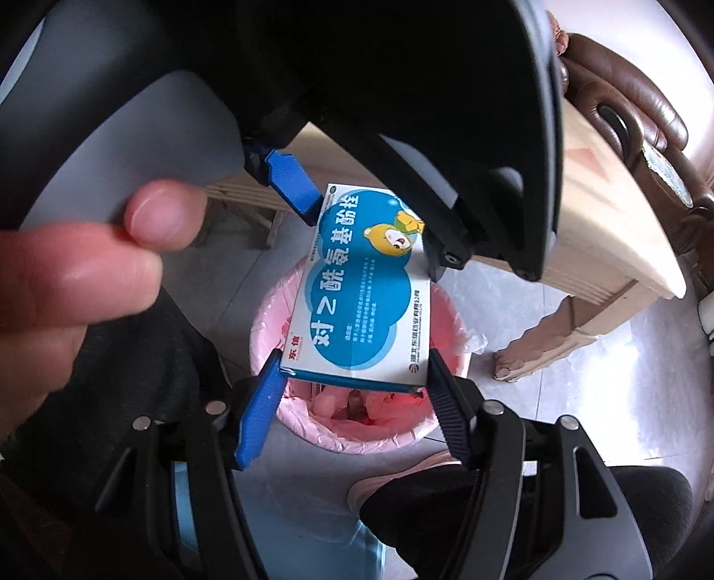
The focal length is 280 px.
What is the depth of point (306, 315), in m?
0.116
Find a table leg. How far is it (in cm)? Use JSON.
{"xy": [549, 344], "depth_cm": 37.0}
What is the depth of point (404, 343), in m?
0.111
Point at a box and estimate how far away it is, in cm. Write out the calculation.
Pixel: (364, 295)
Opposite edges: (301, 279), (430, 297)
Apparent size = √((430 - 301)² + (297 - 279)²) = 130 px
Real size ≈ 5.9 cm
Depth = focal length · real size / apparent size = 280 · 5.9 / 130 = 12.7 cm
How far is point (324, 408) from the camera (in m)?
0.386
